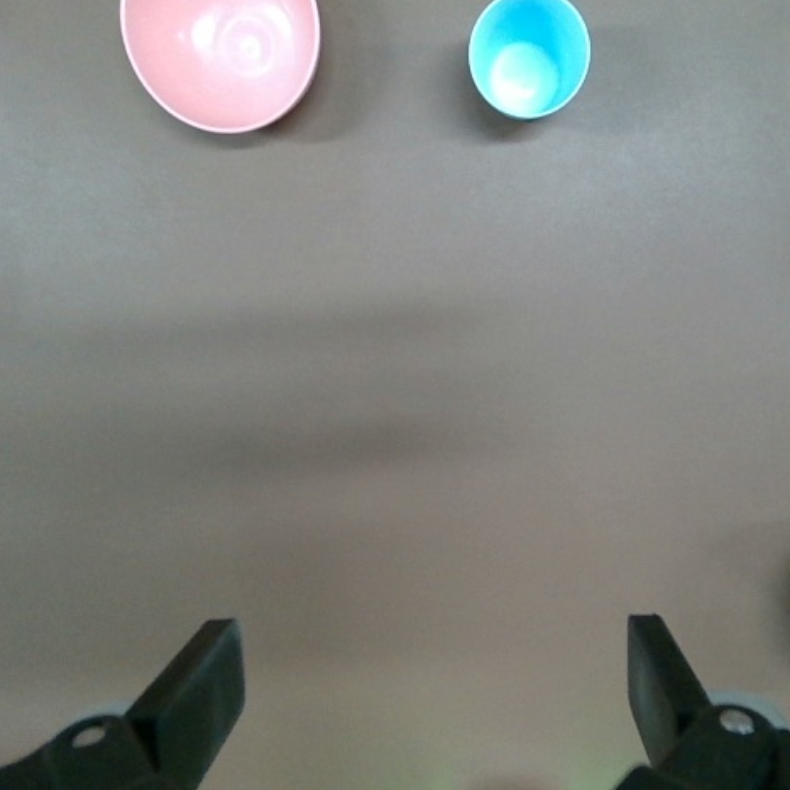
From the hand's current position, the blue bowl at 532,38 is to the right.
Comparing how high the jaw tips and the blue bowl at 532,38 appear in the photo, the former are lower.
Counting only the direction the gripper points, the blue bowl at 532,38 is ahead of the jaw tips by 34.0 centimetres.
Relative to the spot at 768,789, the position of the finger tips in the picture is higher.
